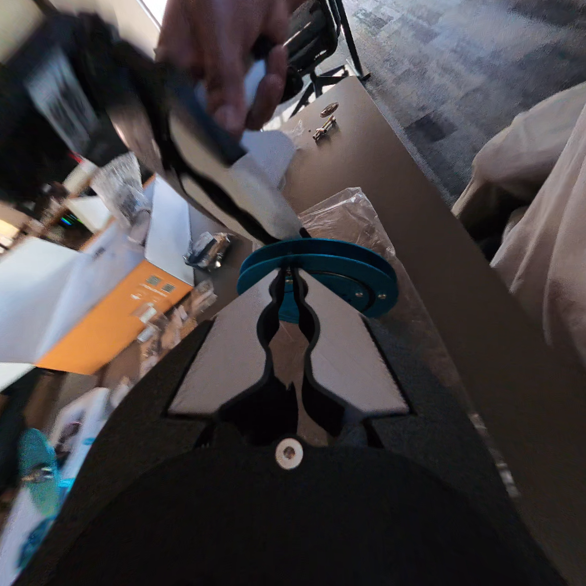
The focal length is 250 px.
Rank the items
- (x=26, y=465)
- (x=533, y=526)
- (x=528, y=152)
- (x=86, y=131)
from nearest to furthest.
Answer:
1. (x=533, y=526)
2. (x=86, y=131)
3. (x=528, y=152)
4. (x=26, y=465)

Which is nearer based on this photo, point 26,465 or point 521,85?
point 26,465

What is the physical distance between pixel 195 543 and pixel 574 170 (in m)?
0.300

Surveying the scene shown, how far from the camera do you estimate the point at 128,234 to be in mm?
513

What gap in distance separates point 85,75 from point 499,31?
223.0 cm

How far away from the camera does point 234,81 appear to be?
145 millimetres

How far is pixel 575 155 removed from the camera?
0.605 feet

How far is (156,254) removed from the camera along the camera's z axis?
1.237 ft

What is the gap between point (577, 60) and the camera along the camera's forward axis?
1063 mm

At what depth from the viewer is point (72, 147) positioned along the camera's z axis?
15.2 centimetres

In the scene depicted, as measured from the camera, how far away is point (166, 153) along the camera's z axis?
0.159 m

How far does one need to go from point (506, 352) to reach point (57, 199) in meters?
4.331

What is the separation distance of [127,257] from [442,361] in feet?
1.728

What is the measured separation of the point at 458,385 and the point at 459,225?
0.139 m

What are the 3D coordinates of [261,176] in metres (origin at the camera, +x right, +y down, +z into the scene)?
(-0.018, -0.065, 0.138)

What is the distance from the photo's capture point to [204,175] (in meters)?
0.149

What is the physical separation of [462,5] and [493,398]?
9.062 feet

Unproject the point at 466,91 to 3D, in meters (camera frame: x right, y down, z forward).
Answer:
(0.921, -1.071, 1.320)

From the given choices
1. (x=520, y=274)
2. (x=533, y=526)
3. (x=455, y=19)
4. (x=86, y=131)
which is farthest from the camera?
(x=455, y=19)

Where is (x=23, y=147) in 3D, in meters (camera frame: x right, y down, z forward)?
(-0.136, -0.073, 0.125)

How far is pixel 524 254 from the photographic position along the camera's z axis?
0.251 m

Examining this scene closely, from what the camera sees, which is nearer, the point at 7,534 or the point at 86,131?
the point at 86,131
